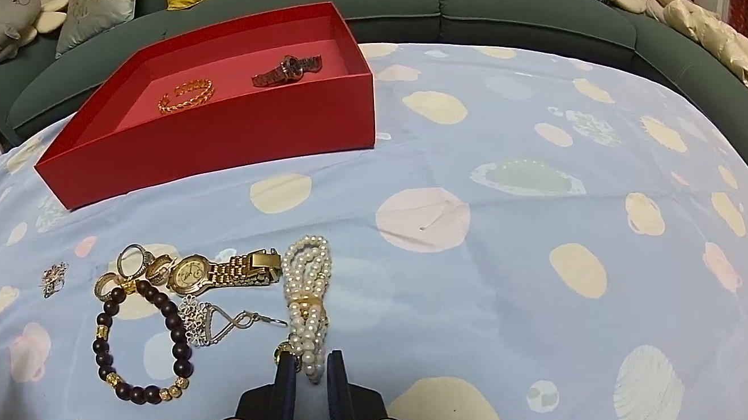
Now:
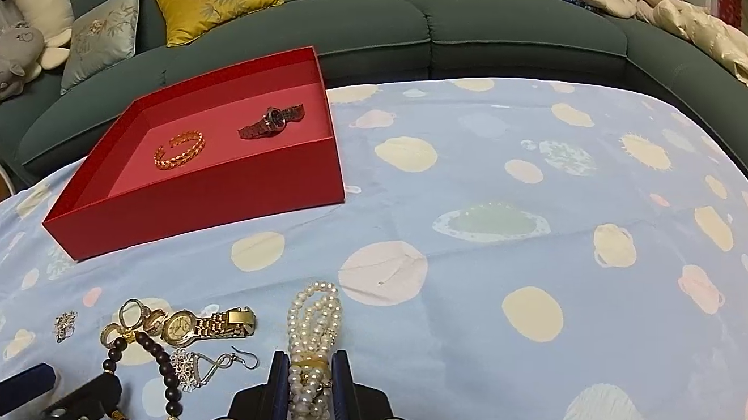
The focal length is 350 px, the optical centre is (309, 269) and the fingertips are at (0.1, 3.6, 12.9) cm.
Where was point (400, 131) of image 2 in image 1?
[427, 86]
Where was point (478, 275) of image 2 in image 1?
[522, 227]
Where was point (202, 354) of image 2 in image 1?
[217, 306]
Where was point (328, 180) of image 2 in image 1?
[359, 121]
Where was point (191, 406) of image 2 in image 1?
[203, 366]
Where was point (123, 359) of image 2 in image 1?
[121, 313]
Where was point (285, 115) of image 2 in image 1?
[302, 65]
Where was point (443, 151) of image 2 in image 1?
[473, 108]
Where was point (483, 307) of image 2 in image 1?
[530, 260]
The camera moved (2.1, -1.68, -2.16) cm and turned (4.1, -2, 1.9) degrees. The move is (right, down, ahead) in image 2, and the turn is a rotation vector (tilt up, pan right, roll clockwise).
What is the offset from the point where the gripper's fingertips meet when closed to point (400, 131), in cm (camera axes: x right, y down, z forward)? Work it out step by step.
Match in image 1: (427, 86)
Lens distortion: too large to triangulate
Depth by eye ≈ 26.6 cm
Right of the camera ≈ 7.6 cm
Down from the camera ≈ -11.4 cm
From the fingertips = (right, down, depth) - fingertips = (7.6, -11.4, 26.6) - (0.1, 3.6, 12.9) = (7.5, -15.0, 13.7) cm
Would closing now pinch that exact spot? no
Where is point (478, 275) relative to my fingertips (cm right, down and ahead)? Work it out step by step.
Match in image 1: (522, 227)
Lens distortion: too large to triangulate
Depth by eye ≈ 16.7 cm
Right of the camera ≈ 8.8 cm
Down from the camera ≈ 0.3 cm
From the fingertips = (right, down, depth) - fingertips = (8.8, 0.3, 16.7) - (0.1, 3.6, 12.9) = (8.7, -3.3, 3.8) cm
Would closing now pinch that exact spot? no
